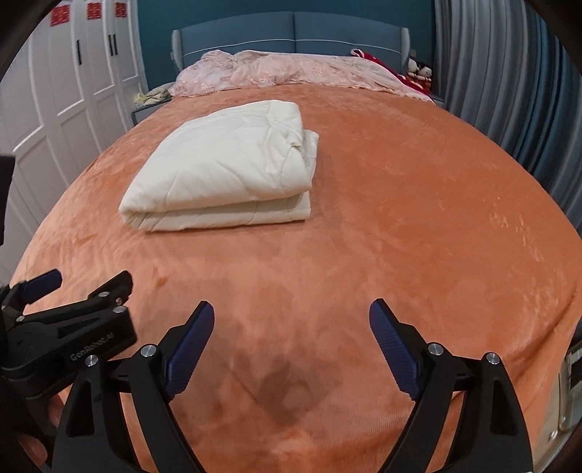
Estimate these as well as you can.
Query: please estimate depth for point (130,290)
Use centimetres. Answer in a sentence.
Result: Point (130,290) lies at roughly 12.8 cm from the camera.
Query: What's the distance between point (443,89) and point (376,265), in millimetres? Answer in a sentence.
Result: The segment joining point (443,89) and point (376,265) has a length of 2168 mm.
